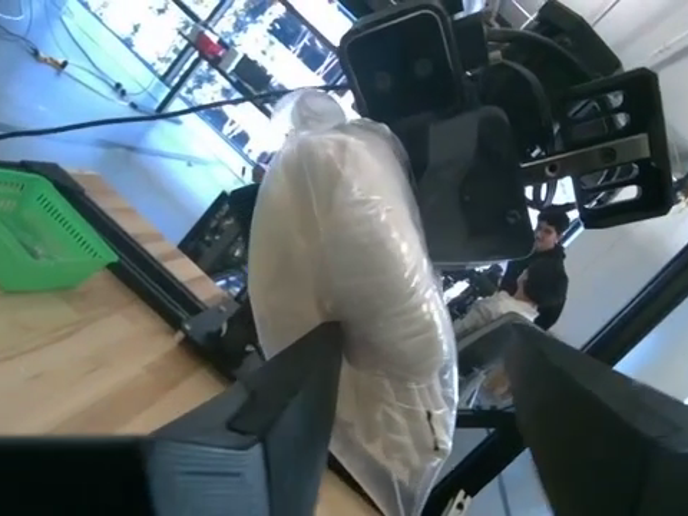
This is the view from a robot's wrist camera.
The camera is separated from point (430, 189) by 160 mm.
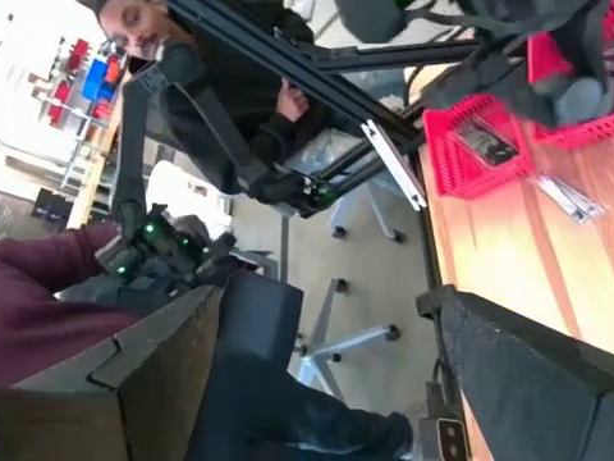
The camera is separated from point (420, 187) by 632 mm.
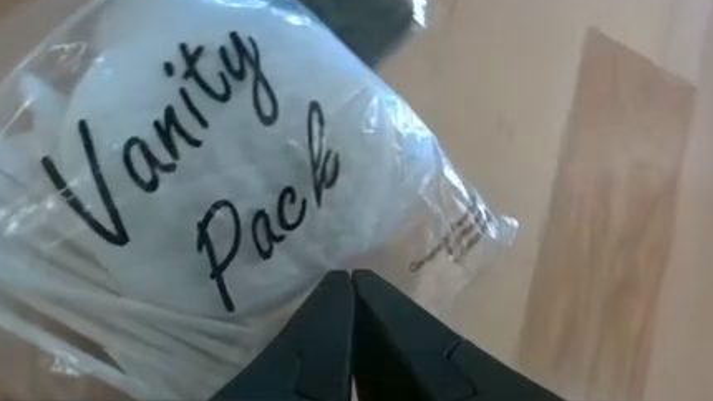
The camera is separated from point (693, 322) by 169 mm.
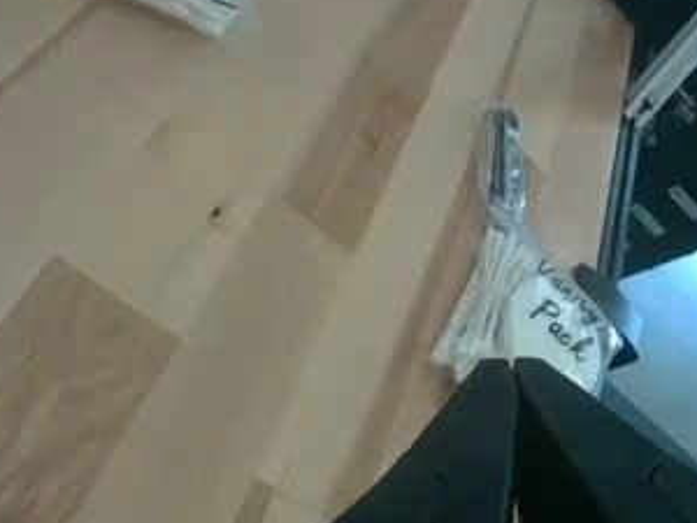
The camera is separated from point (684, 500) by 61 mm.
